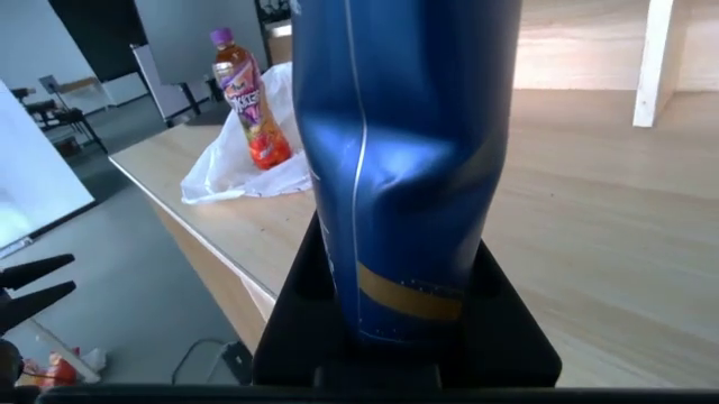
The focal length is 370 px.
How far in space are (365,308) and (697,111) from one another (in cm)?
51.4

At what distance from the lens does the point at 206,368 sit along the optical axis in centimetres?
144.2

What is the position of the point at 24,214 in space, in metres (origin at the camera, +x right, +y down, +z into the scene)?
(-2.720, 0.109, 3.012)

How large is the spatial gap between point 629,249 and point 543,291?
3.08 inches

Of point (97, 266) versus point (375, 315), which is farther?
point (97, 266)

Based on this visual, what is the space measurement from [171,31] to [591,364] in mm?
1154

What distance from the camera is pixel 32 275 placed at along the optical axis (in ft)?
1.554

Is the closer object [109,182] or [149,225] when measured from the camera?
[149,225]

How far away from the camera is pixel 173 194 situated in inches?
25.97

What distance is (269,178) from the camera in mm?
511

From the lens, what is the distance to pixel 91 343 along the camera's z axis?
178.3cm

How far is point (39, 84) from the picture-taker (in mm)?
4084

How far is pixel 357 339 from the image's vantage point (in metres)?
0.071

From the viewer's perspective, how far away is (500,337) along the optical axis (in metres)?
0.072

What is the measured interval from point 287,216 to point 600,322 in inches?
13.79

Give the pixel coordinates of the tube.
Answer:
[404, 146]

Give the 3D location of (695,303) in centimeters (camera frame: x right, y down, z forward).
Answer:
(22.3, 6.6, 23.5)
